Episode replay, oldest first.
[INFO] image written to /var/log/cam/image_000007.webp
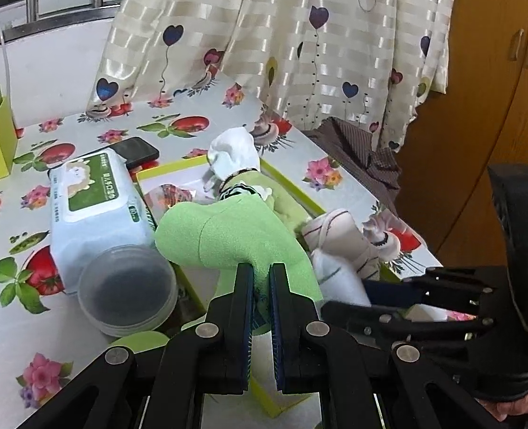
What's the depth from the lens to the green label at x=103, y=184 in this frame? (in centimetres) 23.7 centimeters
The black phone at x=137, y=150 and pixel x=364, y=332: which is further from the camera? the black phone at x=137, y=150
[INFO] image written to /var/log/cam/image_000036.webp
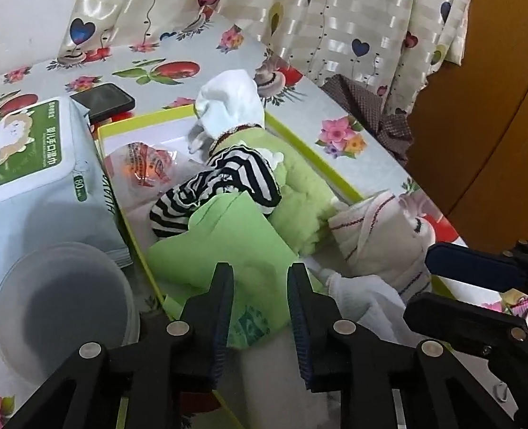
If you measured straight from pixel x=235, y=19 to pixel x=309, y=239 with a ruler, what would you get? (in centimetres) 50.4 centimeters
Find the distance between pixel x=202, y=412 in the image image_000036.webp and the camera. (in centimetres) 12.7 centimeters
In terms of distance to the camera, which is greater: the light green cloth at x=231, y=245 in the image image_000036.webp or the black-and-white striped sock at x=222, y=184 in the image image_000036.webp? the black-and-white striped sock
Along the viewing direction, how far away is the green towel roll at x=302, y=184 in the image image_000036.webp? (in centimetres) 20.0 centimeters
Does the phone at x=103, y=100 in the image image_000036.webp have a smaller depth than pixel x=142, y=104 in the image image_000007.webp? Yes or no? yes
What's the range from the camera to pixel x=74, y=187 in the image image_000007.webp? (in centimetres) 22.8 centimeters
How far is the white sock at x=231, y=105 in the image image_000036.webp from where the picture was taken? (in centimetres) 23.6 centimeters
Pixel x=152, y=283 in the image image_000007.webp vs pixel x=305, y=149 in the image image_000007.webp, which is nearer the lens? pixel x=152, y=283 in the image image_000007.webp
